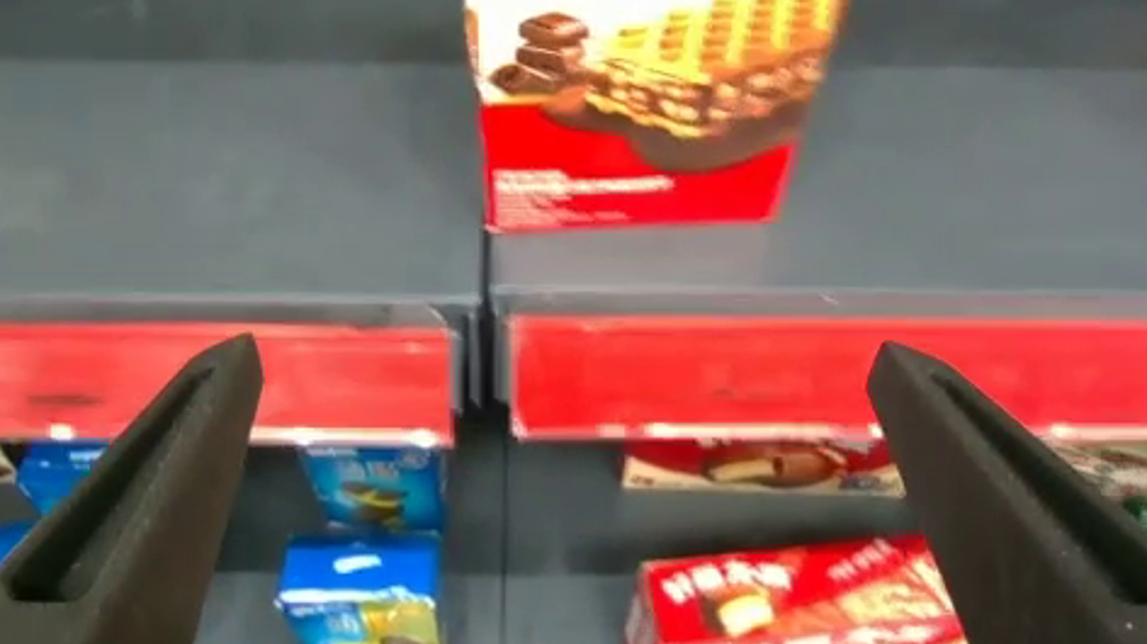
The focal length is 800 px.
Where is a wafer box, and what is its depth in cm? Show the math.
Position in the image: (650, 52)
Edge pixels: (479, 91), (817, 91)
Size in pixels = 817 - 479 = 338 px
Real size ≈ 9.6 cm
Distance from the camera = focal length · real size / size in pixels = 800 · 9.6 / 338 = 22.7 cm
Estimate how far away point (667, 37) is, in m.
0.212
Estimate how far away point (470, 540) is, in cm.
64.3
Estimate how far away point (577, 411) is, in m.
0.252
